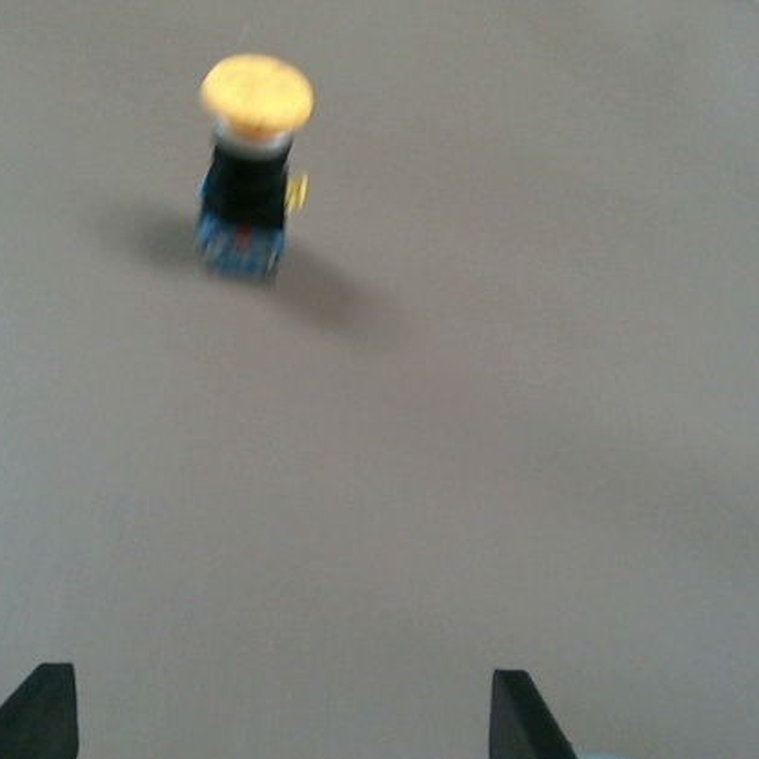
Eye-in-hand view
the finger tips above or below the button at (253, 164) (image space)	below
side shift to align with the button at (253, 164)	left: 1.8 cm
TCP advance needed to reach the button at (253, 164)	10.8 cm
